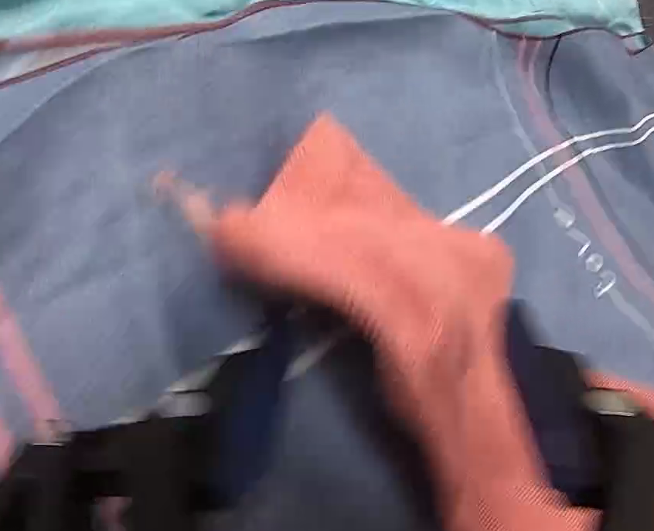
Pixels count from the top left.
depth of the spot at column 533, row 134
269 millimetres.

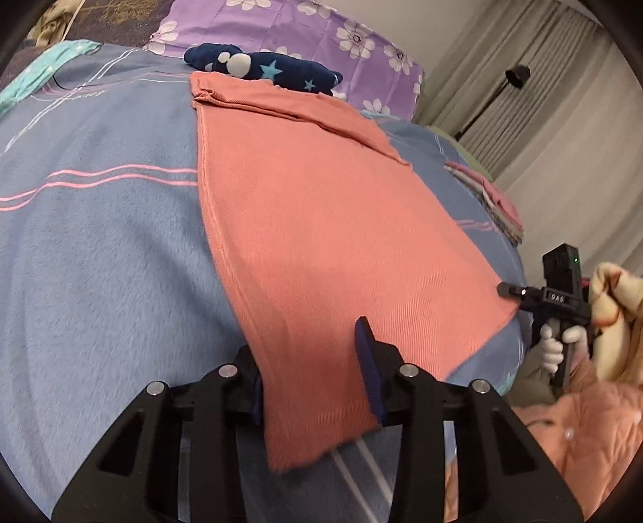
depth of the spot at column 349, row 164
277 millimetres.

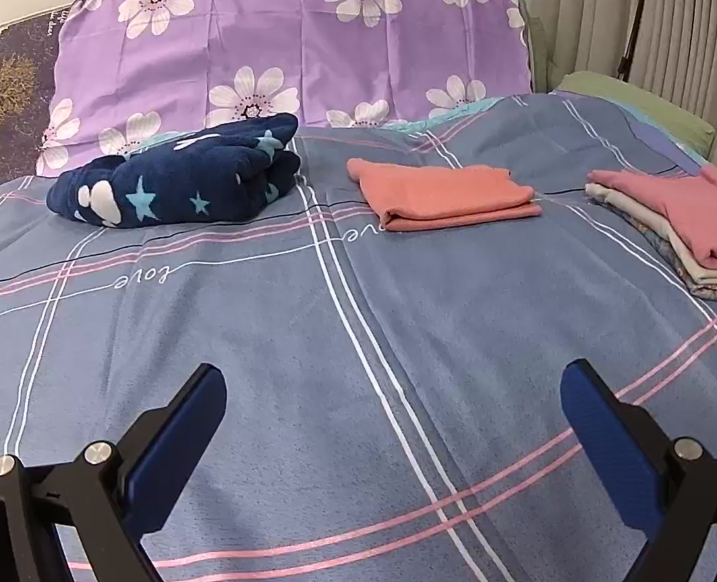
depth of the spot at column 393, row 349
310 millimetres.

